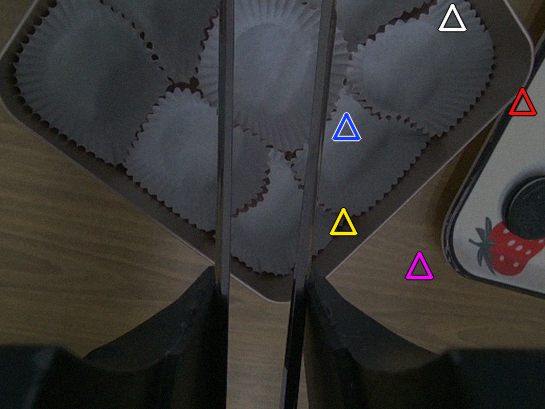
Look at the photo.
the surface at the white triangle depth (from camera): 22 centimeters
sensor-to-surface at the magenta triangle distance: 31 centimeters
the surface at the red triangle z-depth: 26 centimeters
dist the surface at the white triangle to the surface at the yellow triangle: 12 centimeters
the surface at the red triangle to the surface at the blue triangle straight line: 12 centimeters
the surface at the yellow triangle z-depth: 25 centimeters
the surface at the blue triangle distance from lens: 25 centimeters
